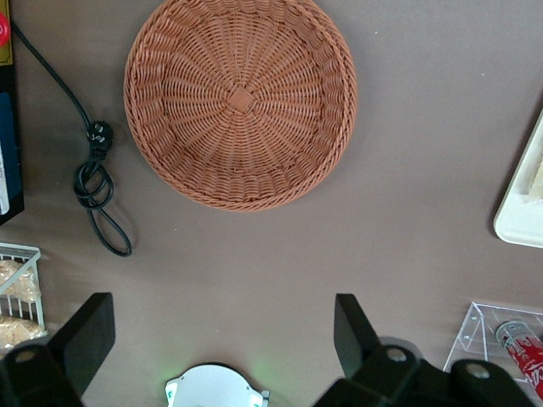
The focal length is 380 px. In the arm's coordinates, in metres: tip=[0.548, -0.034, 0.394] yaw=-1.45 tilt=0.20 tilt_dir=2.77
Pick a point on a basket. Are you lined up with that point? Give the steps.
Basket: pixel (240, 91)
Where the gripper would land: (269, 126)
Gap right in the image ≈ -0.038 m
Gap up in the image ≈ 0.047 m
Image right, in the arm's axes = (cos(yaw), sin(yaw)) = (cos(-1.45), sin(-1.45)) = (0.121, -0.993)
Image up, in the arm's axes = (-sin(yaw), cos(yaw)) = (0.993, 0.121)
Move = gap right * image right + gap up * image up = -0.038 * (0.121, -0.993) + 0.047 * (0.993, 0.121) = (0.042, 0.043) m
New position = tip + move = (0.548, -0.034) + (0.042, 0.043) = (0.590, 0.009) m
Length of the move = sqrt(0.042^2 + 0.043^2) = 0.060 m
Lined up (within 0.02 m)? 0.060 >= 0.02, so no
